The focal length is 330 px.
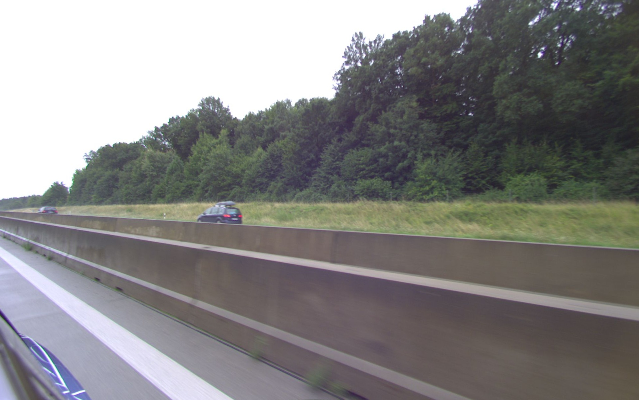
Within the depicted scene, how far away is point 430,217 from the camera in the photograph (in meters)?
27.0

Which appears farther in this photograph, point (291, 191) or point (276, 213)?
point (291, 191)

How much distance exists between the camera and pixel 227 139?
77.9 m

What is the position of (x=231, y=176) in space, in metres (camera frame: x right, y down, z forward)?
(-16.05, -4.27, 64.18)

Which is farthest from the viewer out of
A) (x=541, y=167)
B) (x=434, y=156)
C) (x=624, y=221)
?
(x=434, y=156)

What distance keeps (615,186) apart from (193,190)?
2795 inches

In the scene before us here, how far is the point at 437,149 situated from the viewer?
4306 centimetres

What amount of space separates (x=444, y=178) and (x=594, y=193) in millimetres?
13500

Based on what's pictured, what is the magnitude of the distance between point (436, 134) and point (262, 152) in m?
35.9

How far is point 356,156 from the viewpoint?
49080 mm

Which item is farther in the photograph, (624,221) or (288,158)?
(288,158)

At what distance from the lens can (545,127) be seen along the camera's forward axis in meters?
41.2

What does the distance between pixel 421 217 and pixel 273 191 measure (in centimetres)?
3319

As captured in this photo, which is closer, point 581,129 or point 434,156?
point 581,129

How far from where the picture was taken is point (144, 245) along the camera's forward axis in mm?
11801

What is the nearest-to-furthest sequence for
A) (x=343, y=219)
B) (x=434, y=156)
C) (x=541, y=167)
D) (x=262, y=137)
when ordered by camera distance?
(x=343, y=219) < (x=541, y=167) < (x=434, y=156) < (x=262, y=137)

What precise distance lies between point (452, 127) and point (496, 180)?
9.21m

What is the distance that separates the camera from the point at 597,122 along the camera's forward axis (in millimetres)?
40824

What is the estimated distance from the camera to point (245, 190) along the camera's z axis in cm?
6031

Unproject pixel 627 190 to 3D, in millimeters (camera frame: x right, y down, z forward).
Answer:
(25557, -691, 27155)

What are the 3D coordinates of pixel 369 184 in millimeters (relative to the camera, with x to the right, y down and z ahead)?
(6974, -1780, 42351)

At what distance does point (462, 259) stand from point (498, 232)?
20340 millimetres

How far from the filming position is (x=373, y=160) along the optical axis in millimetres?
46685
